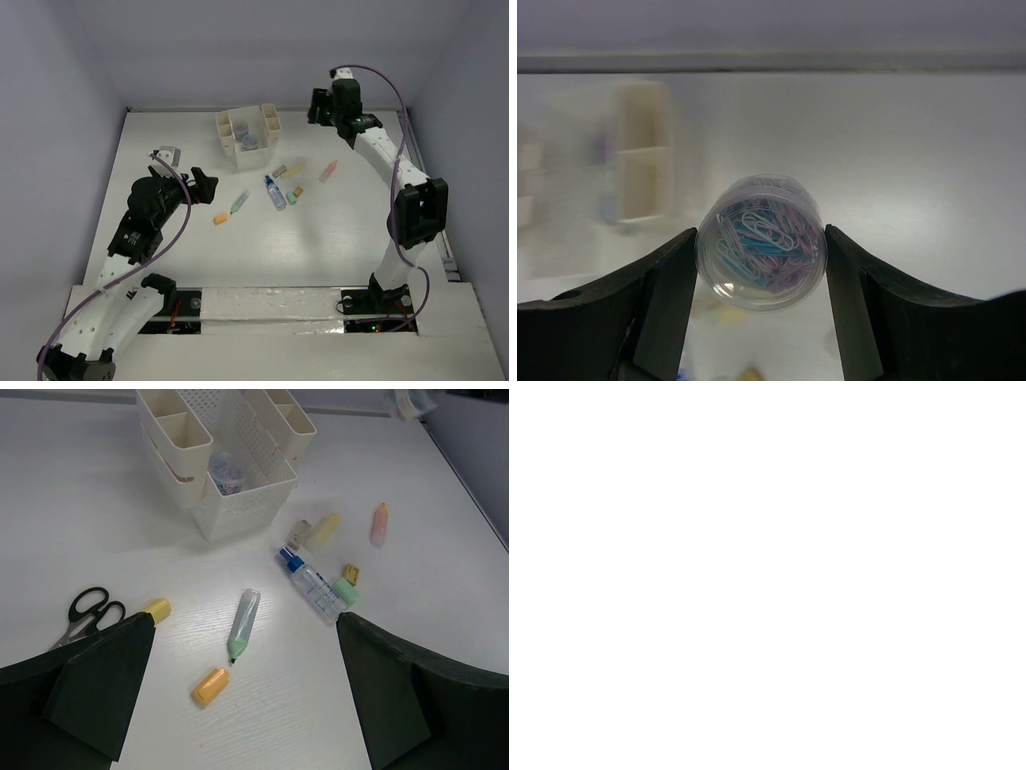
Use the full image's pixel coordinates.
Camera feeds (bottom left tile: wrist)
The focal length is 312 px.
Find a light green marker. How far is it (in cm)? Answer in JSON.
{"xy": [243, 624], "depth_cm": 40.0}
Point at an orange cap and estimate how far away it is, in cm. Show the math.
Location: (211, 684)
Edge pixels: (196, 701), (227, 670)
Apparent size = √((227 - 196)² + (701 - 670)²) = 44 px
Actual size ≈ 4.8 cm
Depth = focal length × actual size / apparent size = 312 × 4.8 / 44 = 34.0 cm
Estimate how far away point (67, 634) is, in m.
0.34
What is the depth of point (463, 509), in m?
0.68
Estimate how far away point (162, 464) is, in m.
0.37
